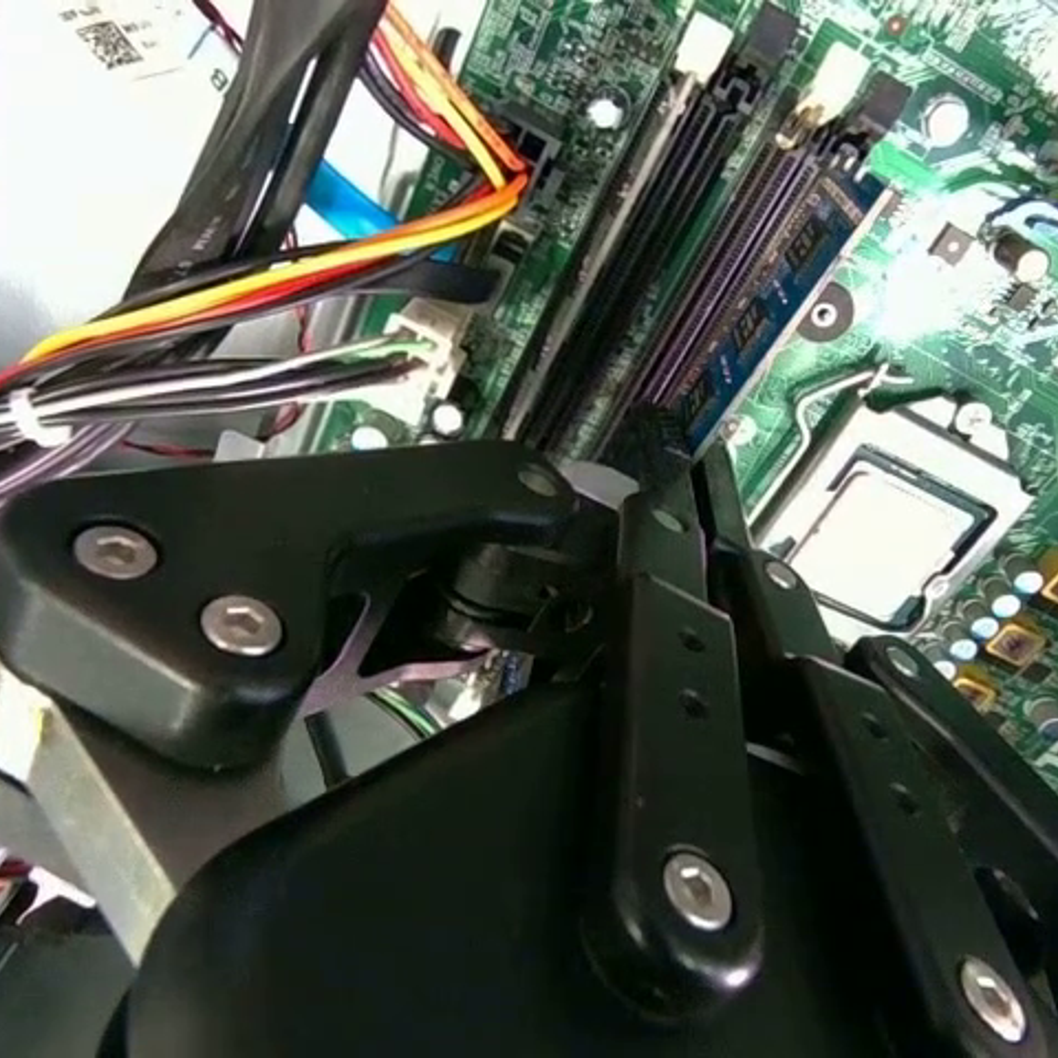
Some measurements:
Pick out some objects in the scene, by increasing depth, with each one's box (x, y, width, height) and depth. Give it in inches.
1. blue cable: [306, 161, 93, 77], 5.1 in
2. blue RAM stick: [679, 174, 207, 280], 5.9 in

